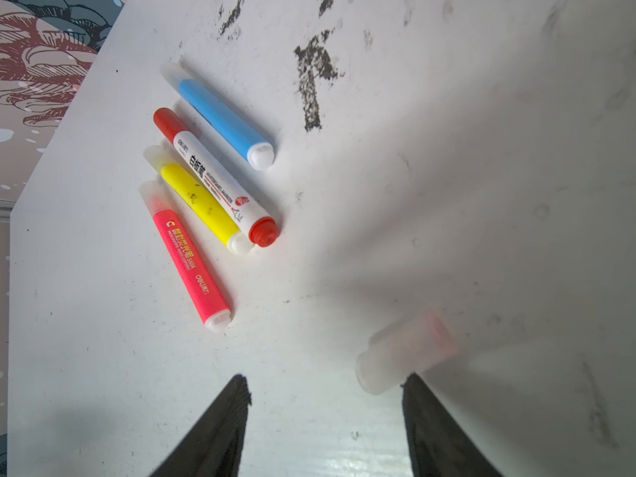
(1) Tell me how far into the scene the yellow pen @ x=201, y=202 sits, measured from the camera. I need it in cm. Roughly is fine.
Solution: 17 centimetres
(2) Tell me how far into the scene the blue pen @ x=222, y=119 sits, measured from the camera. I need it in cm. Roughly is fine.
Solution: 16 centimetres
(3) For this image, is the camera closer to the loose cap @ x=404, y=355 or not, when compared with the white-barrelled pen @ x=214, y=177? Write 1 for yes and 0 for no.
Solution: 1
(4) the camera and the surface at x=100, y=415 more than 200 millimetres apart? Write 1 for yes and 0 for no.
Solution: 1
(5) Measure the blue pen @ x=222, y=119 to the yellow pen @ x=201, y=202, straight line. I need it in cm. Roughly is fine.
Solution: 5 centimetres
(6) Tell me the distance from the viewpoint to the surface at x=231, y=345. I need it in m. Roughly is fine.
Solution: 0.17 metres
